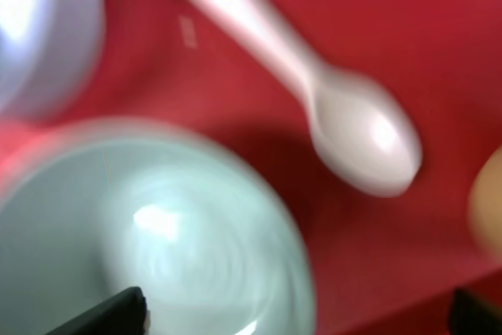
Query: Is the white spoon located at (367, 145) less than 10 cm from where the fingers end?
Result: yes
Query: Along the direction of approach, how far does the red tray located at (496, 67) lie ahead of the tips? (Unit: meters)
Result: 0.082 m
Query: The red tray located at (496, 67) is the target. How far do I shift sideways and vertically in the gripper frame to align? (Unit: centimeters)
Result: right by 8.6 cm, up by 5.5 cm
